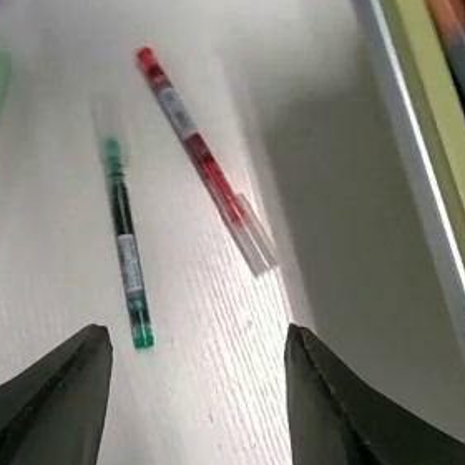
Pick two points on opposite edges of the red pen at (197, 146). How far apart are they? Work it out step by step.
Physical size ≈ 14.1 cm
Opposite edges: (141, 49), (269, 268)
Size in the image = sqrt((269 - 141)^2 + (268 - 49)^2) = 254 px
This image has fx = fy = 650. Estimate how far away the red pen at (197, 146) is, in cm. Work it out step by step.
Distance = focal length * physical size / size in the image = 650 * 14.1 / 254 = 36.1 cm
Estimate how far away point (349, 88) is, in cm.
37.0
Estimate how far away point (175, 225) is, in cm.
34.6
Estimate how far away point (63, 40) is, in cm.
36.4
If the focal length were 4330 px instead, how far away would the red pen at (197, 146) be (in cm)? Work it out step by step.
Distance = focal length * physical size / size in the image = 4330 * 14.1 / 254 = 240.4 cm
